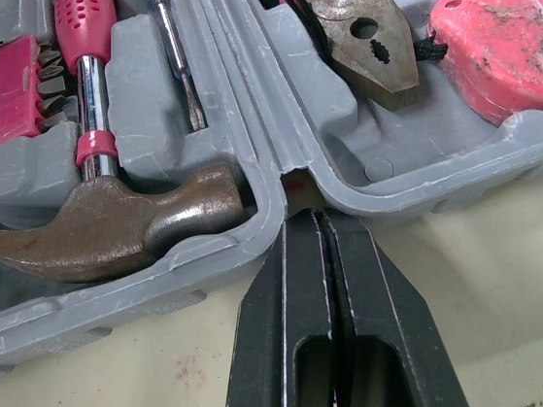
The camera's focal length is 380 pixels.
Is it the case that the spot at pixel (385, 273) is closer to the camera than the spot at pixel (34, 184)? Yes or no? yes
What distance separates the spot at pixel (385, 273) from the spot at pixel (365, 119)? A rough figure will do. approx. 2 inches
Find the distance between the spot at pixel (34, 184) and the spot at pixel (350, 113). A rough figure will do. approx. 4 inches
